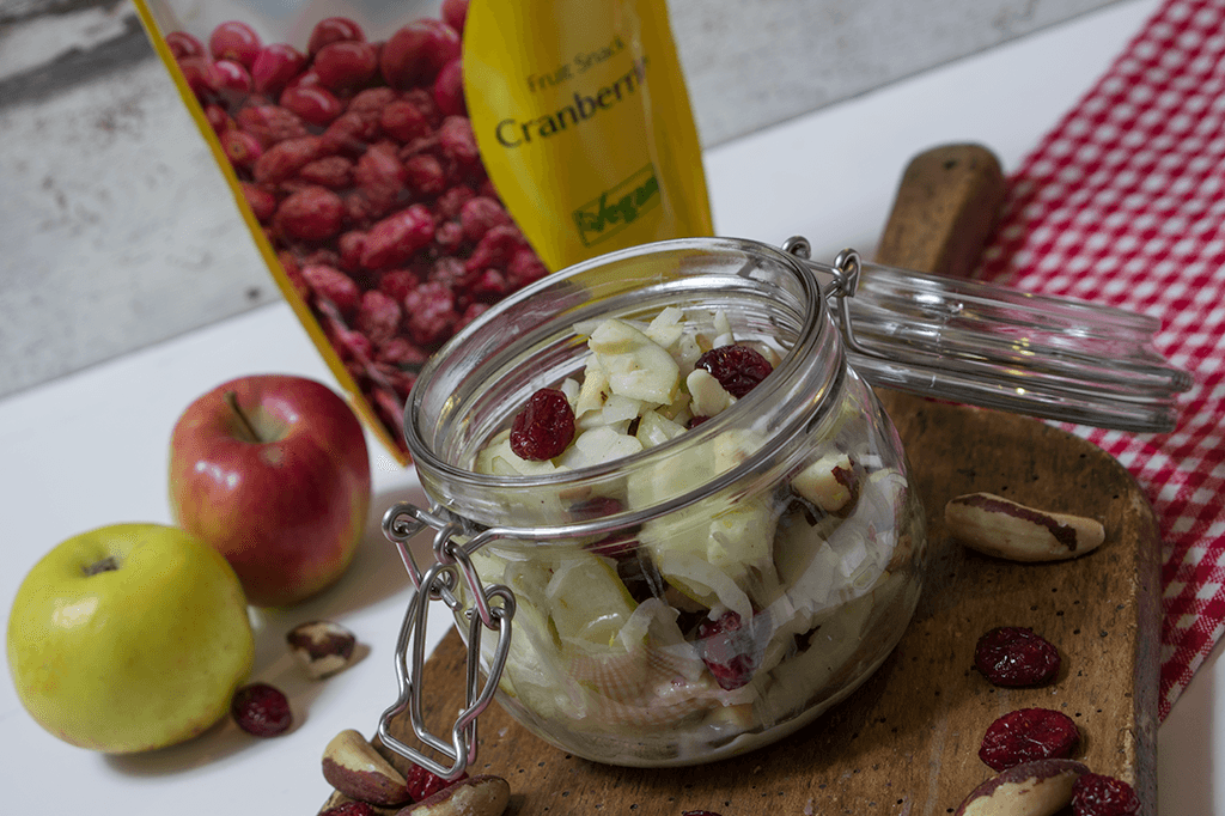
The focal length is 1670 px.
What length does the dried cranberry at pixel (1028,737) have (cm)? A rough figure will do. Reply in plain English.
=> A ruler laid along the dried cranberry at pixel (1028,737) would read about 2 cm.
real length of the clear glass rim of jar at pixel (768,396) (cm)? A rough figure will do. Reply in plain English.
=> The overall length of the clear glass rim of jar at pixel (768,396) works out to 9 cm.
Estimate the glass jar at pixel (674,522)'s real width, not how big it looks in the image. (in cm) A rough figure will do. Reply in plain English.
=> The estimated width of the glass jar at pixel (674,522) is 11 cm.
distance camera the jar glass lid at pixel (1000,345)
(in cm) A rough figure will do. Reply in plain English.
=> Along the camera's viewing axis, the jar glass lid at pixel (1000,345) is 40 cm out.
How far away does the dried cranberry at pixel (1028,737) sit from the point where this was shot (cm)? A rough figure will do. Reply in plain English.
=> The dried cranberry at pixel (1028,737) sits 35 cm from the camera.
